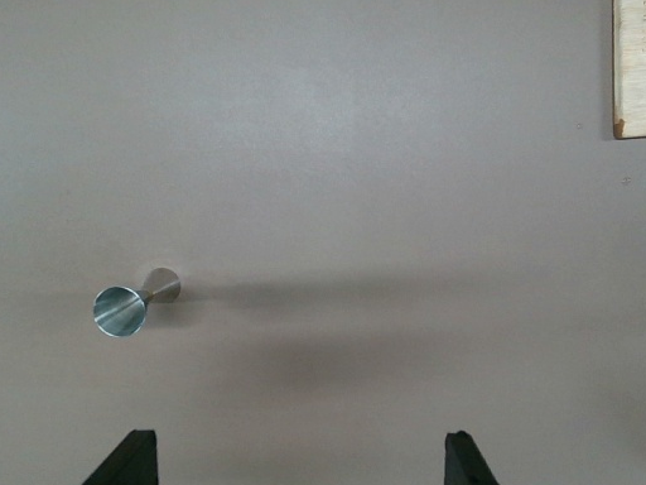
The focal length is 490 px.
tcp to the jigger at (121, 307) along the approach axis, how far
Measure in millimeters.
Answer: 287
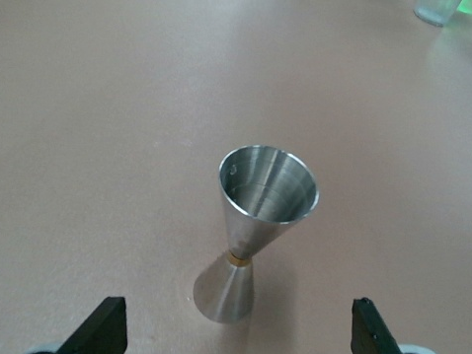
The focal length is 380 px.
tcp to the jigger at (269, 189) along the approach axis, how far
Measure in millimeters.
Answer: 39
